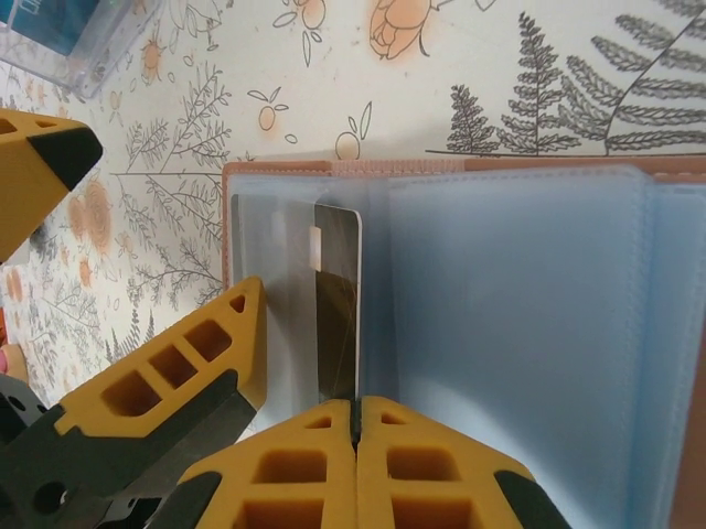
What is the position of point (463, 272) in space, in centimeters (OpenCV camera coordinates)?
(2.6, 0.2, 10.1)

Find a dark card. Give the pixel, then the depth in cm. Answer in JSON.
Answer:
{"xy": [338, 309], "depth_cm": 11.4}

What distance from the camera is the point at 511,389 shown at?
96 mm

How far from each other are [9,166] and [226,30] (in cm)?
9.1

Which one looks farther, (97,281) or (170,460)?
(97,281)

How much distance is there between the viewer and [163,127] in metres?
0.199

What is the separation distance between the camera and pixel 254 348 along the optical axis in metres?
0.119

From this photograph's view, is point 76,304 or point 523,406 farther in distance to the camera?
point 76,304

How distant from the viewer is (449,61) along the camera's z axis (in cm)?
10.2

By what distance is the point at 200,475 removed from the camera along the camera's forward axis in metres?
0.062

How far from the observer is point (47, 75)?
23.7cm

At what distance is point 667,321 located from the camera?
0.244 feet

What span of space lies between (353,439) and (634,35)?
8.7 cm

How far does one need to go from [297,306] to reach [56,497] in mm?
71

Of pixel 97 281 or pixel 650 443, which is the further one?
pixel 97 281

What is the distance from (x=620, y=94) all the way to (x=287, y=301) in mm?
101

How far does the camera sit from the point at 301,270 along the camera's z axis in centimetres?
12.8

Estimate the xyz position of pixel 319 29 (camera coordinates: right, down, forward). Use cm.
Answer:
(-1.0, -6.9, 12.8)
